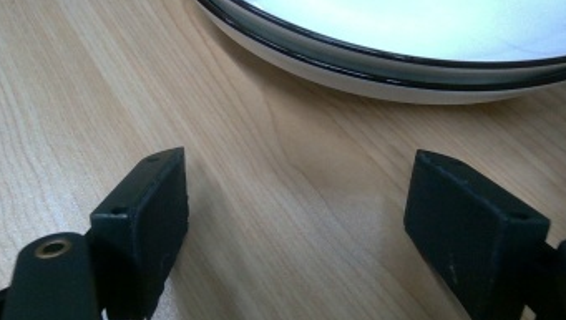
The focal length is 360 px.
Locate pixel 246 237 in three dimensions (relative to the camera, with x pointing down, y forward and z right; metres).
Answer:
(0.022, 0.103, -0.011)

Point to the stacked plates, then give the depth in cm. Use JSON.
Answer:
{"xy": [410, 17], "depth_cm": 13.8}

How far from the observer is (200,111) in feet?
0.40

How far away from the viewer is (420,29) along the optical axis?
13.5 cm

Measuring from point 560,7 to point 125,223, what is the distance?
0.513 ft

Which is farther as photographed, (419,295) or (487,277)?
(419,295)

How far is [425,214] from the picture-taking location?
85 millimetres

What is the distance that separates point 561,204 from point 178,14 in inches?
5.95

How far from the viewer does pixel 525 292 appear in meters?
0.07

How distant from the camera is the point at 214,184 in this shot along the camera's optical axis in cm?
11.0

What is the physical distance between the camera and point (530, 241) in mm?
63

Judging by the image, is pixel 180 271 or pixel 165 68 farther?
pixel 165 68

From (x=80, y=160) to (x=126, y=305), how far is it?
64 millimetres

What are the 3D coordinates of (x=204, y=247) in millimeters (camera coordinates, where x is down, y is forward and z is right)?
(25, 101, -22)

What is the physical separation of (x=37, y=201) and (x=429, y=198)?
0.11 m

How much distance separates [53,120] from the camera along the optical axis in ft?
0.39

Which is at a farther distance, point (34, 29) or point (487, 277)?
point (34, 29)

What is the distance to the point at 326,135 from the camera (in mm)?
121
